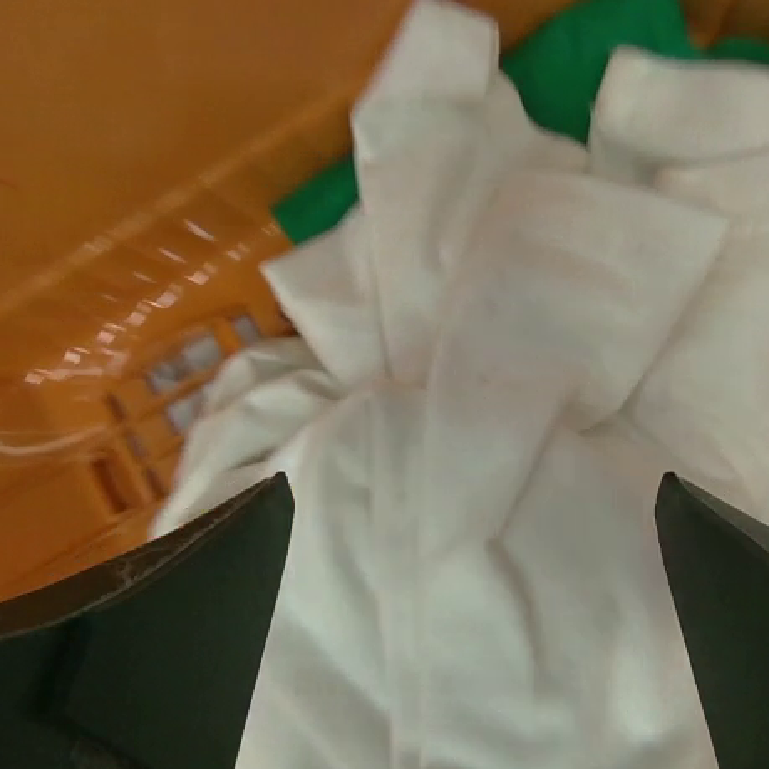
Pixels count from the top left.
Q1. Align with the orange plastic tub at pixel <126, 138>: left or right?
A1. Left.

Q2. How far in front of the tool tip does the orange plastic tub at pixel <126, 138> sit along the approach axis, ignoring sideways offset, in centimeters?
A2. I'd say 8.4 centimeters.

